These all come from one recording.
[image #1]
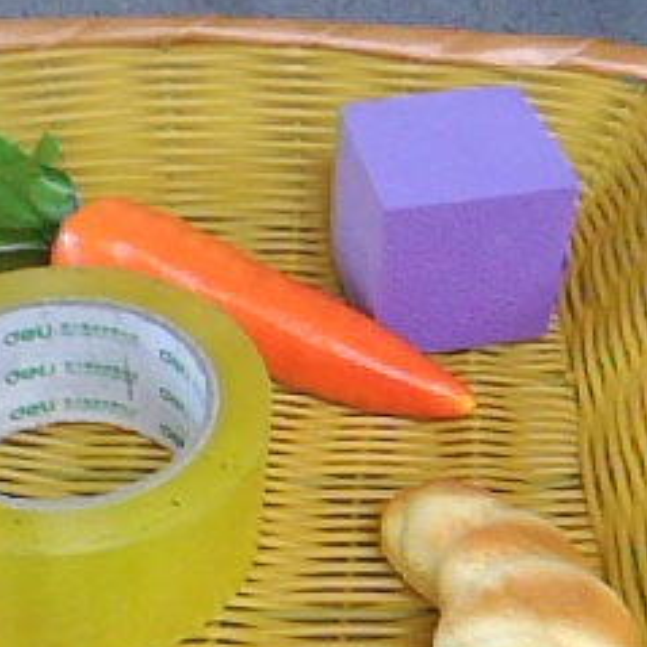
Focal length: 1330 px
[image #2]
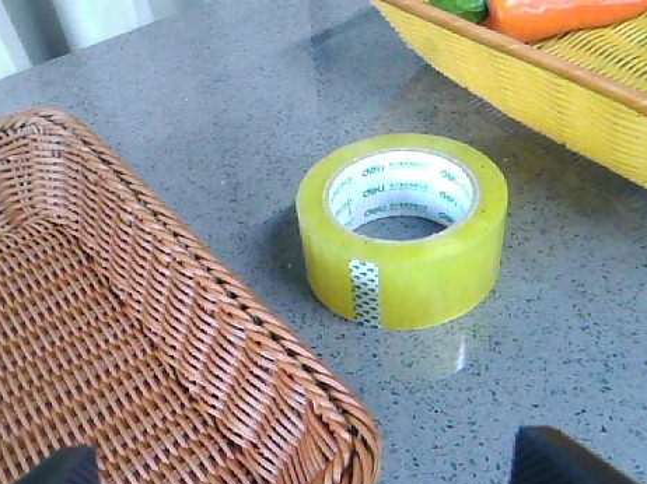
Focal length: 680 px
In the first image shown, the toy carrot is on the left.
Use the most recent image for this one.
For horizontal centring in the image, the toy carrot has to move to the left.
